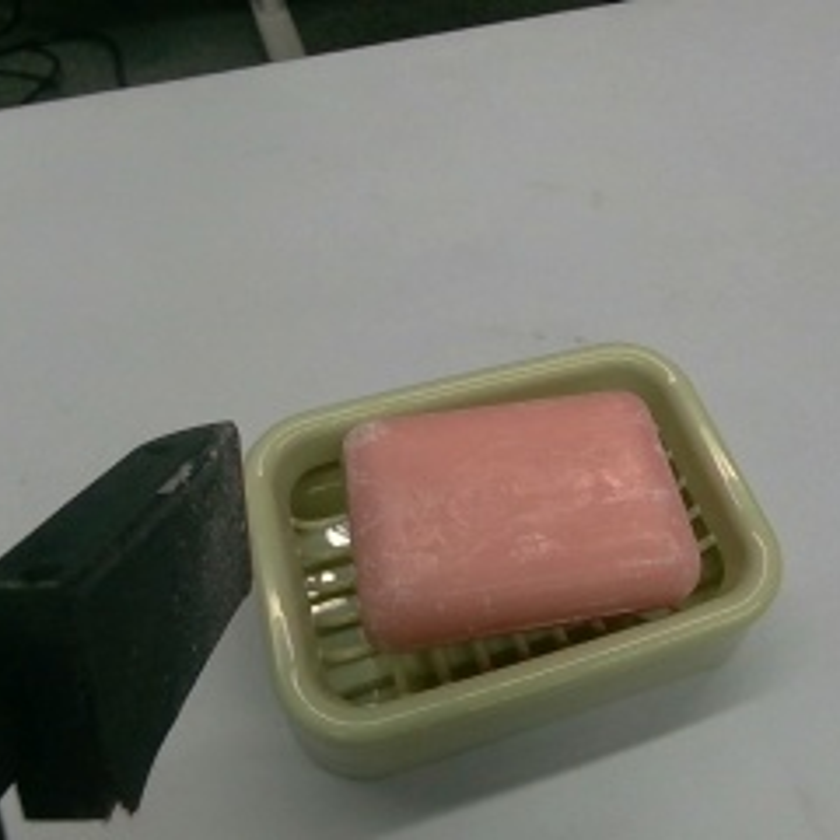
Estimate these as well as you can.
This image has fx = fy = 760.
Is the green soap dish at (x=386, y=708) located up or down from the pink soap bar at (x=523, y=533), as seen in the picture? down
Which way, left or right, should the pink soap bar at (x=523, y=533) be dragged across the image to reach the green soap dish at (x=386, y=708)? left
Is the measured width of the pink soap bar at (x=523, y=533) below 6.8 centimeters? yes
